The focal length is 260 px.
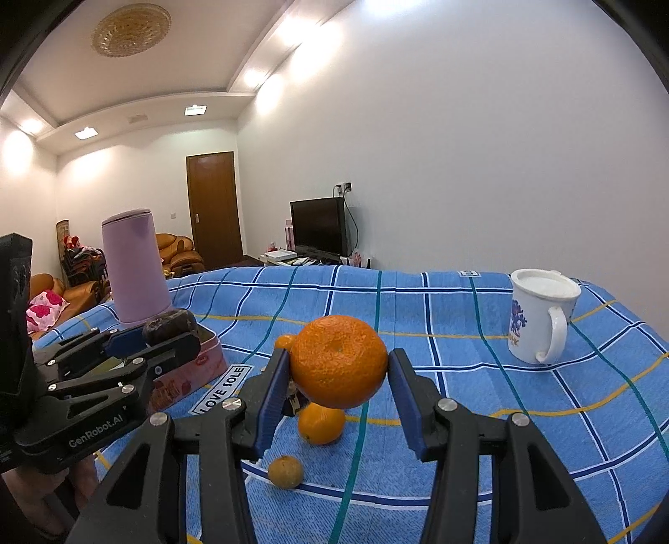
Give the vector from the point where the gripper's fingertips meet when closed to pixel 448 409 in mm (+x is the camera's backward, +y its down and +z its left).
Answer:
(58, 3, -35)

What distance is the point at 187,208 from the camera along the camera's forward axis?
12.046 ft

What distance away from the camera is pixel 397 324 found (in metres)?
0.37

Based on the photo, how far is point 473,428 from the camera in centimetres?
6.1

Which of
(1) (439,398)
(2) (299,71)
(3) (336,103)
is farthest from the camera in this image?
(2) (299,71)

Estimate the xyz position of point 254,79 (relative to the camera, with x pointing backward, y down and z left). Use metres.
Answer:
(-2.534, -2.890, 1.147)

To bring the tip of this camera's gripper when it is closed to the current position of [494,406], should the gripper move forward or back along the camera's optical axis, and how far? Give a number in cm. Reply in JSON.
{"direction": "forward", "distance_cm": 5.7}

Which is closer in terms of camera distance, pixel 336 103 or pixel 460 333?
pixel 460 333

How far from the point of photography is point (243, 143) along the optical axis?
359.5 centimetres

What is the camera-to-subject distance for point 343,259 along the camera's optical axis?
1843mm

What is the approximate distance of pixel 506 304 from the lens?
13.13 inches

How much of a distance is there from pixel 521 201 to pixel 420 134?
69.7 cm

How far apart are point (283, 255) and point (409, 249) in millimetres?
1266

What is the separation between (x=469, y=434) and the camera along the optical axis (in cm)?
5.9

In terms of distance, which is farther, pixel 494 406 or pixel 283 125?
pixel 283 125

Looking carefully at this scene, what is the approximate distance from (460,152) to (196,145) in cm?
429.9

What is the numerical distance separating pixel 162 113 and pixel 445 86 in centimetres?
407.3

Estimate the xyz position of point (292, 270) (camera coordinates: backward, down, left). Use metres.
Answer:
(-0.474, -0.033, 0.083)

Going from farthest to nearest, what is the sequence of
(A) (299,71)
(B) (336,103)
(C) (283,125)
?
(C) (283,125)
(A) (299,71)
(B) (336,103)

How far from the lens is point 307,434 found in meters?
0.17

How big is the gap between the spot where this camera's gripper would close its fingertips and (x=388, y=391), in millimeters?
138

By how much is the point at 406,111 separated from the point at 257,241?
3.06 meters

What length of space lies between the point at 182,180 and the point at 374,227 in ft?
12.01

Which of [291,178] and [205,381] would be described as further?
[291,178]

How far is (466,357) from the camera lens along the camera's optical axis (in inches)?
10.73

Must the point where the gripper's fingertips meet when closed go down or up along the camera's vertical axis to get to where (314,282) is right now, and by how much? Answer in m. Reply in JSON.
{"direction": "up", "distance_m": 0.047}

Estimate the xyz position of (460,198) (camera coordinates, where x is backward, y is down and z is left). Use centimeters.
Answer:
(-118.7, -47.7, -65.1)
